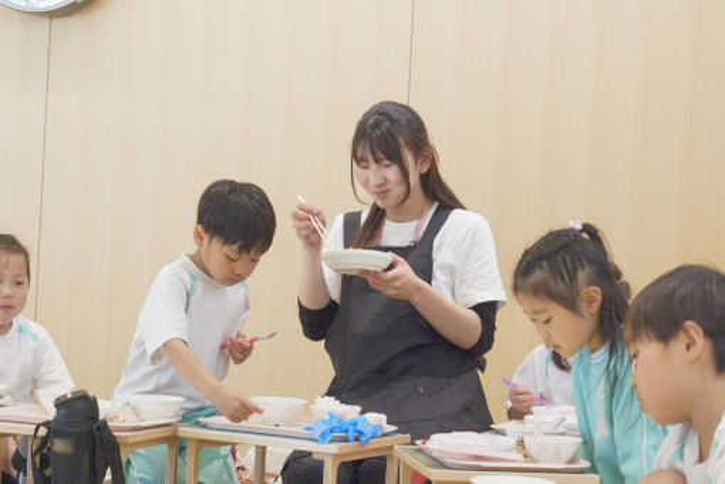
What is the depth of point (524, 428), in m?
1.992
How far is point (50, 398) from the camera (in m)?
2.332
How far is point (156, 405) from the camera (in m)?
2.229
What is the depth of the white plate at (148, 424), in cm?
213.5
